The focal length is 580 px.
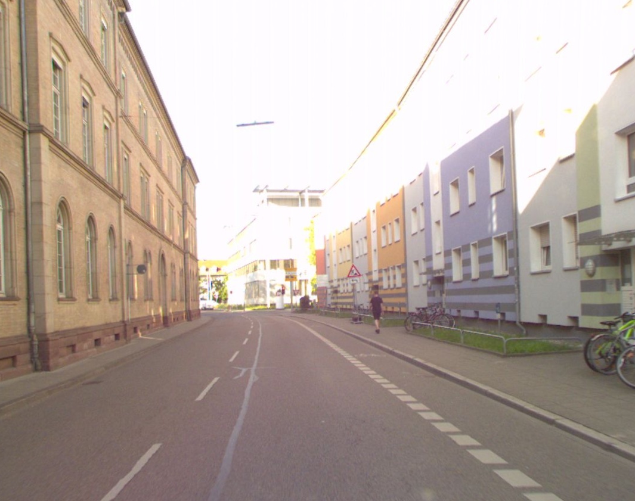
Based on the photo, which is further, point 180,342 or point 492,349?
point 180,342

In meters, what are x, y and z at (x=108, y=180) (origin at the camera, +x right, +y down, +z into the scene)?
(-8.16, -2.64, 22.50)

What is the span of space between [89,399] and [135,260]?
718 inches

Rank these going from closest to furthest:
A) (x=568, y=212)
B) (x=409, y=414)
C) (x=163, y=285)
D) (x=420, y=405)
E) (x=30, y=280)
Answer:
(x=409, y=414), (x=420, y=405), (x=30, y=280), (x=568, y=212), (x=163, y=285)

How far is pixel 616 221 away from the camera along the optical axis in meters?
12.9

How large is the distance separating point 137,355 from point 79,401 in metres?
9.02

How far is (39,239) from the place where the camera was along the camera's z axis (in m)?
14.0

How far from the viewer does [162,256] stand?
37.2m

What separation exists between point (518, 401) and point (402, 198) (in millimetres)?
26058

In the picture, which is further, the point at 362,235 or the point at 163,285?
the point at 362,235

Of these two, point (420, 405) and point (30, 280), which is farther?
point (30, 280)

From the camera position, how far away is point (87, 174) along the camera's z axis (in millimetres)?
18567

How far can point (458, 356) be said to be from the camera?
45.8 ft

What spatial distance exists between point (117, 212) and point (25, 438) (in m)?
16.7

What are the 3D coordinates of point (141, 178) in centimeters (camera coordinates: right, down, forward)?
(-922, -362, 3013)

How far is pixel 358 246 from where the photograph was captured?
48340 mm

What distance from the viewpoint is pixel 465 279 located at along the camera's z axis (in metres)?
22.9

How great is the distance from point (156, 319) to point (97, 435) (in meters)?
26.2

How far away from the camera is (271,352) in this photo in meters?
17.1

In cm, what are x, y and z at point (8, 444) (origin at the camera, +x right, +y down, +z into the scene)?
(-381, 236, 681)

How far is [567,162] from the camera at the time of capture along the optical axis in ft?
49.1

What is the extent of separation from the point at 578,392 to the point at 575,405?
0.96 m

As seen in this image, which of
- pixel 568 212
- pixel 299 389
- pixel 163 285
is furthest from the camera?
pixel 163 285
